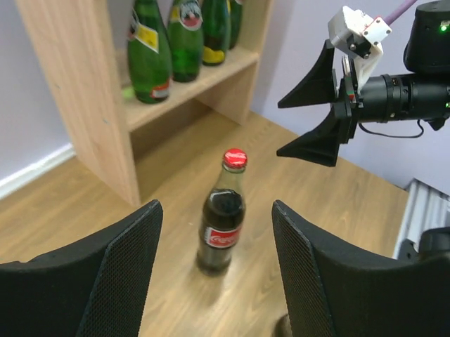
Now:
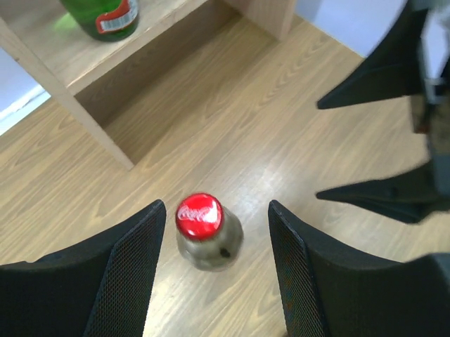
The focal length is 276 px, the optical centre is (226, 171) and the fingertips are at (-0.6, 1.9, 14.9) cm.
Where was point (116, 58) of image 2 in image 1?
[155, 113]
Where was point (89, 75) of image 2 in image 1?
[141, 120]
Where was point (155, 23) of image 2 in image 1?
[178, 97]
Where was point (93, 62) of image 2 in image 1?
[142, 113]
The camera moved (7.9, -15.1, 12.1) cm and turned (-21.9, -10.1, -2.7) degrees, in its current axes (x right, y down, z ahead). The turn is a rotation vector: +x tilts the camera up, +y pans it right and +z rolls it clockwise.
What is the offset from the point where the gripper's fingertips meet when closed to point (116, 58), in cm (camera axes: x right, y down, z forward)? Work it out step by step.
Match in image 1: (155, 113)
Lens distortion: small
Corrected for the turn = (155, 113) rotated by (21.9, 10.1, 2.7) degrees = (204, -12)
Shift in x = 204 − 116 = 88 px
Pixels from centre = 204 − 226 = -22 px
Depth = (focal length × move right − pixels from centre × move ahead) / shift = (276 × 7.9 − (-22) × 12.1) / 88 = (2180.4 − (-266.2)) / 88 = 2446.6 / 88 = 27.8 cm
Right of the camera ≈ -11.2 cm
Down from the camera ≈ -11.5 cm
From the fingertips = (right, down, depth) − fingertips = (-11.2, -11.5, 27.8) − (-0.6, 1.9, 14.9) = (-10.6, -13.4, 12.9) cm
Between the fingers? no
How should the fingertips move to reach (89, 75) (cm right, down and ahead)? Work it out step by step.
Match in image 1: (141, 120)
Lens distortion: small
Corrected for the turn = (141, 120) rotated by (21.9, 10.1, 2.7) degrees = (189, -3)
Shift in x = 189 − 89 = 100 px
Pixels from centre = 189 − 226 = -37 px
Depth = (focal length × move right − pixels from centre × move ahead) / shift = (276 × 7.9 − (-37) × 12.1) / 100 = (2180.4 − (-447.7)) / 100 = 2628.1 / 100 = 26.3 cm
Right of the camera ≈ -13.2 cm
Down from the camera ≈ -9.3 cm
From the fingertips = (right, down, depth) − fingertips = (-13.2, -9.3, 26.3) − (-0.6, 1.9, 14.9) = (-12.6, -11.2, 11.4) cm
Between the fingers? no
